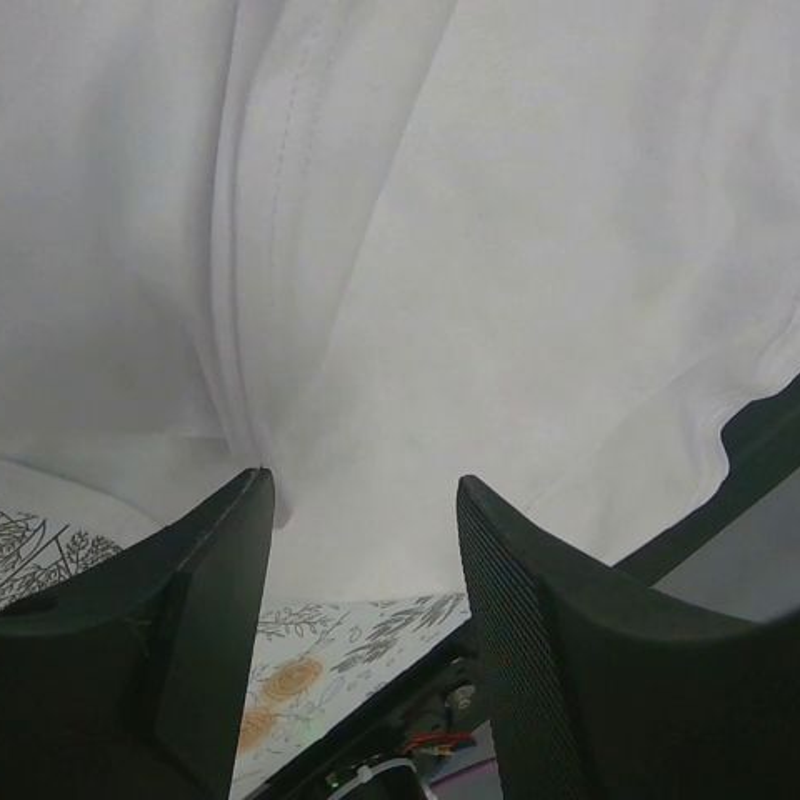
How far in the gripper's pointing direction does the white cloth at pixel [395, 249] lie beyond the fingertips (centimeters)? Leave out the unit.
6.7
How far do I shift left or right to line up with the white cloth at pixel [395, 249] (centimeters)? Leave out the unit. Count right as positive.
0.9
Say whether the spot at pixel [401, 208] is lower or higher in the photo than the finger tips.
higher
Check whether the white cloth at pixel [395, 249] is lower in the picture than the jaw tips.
no
